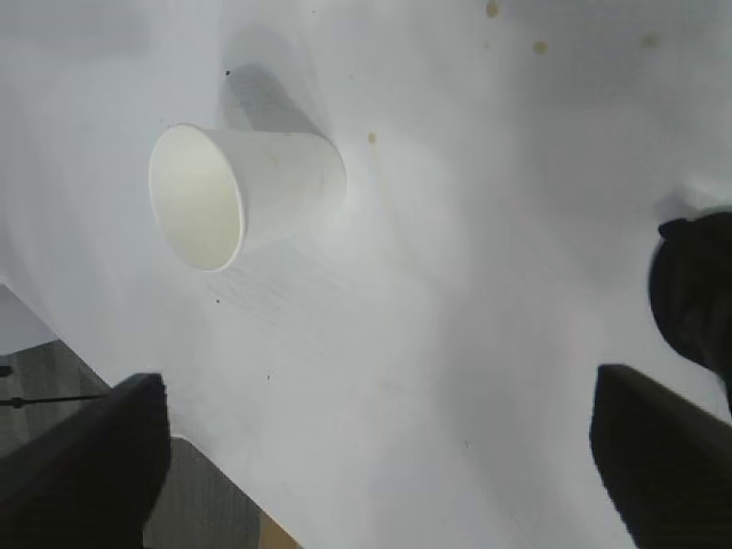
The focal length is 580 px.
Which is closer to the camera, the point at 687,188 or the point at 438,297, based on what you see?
the point at 687,188

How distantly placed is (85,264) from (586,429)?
46.3 centimetres

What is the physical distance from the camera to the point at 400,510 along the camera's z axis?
339 mm

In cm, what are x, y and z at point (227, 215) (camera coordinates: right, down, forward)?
(-7.5, -2.4, 30.8)

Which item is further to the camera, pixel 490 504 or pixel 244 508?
pixel 244 508

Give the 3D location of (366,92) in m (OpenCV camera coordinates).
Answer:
(-0.002, -0.085, 0.294)

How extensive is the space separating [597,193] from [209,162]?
18.6cm

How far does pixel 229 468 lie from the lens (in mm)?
452

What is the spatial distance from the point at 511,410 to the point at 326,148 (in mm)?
162

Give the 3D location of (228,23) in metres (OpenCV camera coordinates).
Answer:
(-0.084, -0.140, 0.348)

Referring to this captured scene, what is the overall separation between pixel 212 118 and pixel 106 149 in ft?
0.47

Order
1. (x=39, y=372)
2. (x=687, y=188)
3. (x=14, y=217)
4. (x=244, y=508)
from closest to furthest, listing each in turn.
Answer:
1. (x=687, y=188)
2. (x=14, y=217)
3. (x=244, y=508)
4. (x=39, y=372)

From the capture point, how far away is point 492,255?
268mm

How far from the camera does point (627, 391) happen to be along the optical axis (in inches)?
3.81

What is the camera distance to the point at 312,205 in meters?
0.30

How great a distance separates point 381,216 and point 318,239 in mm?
50

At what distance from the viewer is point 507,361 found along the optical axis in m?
0.27

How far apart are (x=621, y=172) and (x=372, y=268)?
0.448 ft

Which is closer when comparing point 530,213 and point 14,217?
point 530,213

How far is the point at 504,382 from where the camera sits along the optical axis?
0.28 m

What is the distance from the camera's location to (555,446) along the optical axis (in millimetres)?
268

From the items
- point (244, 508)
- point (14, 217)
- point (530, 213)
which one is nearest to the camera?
point (530, 213)

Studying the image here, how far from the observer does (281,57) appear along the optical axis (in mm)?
327
